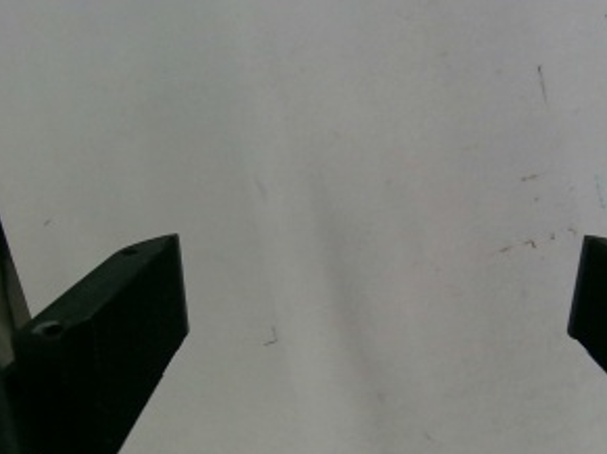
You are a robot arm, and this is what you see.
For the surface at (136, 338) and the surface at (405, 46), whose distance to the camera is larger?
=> The surface at (405, 46) sits farther back.
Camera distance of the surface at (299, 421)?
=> 197 mm, roughly.
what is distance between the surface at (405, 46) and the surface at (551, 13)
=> Approximately 61 mm.
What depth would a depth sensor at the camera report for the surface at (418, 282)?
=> Maybe 189 mm.
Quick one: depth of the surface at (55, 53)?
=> Depth: 197 mm.
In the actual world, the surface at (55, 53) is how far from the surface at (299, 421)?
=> It comes to 188 mm.
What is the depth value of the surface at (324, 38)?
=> 186 mm from the camera.
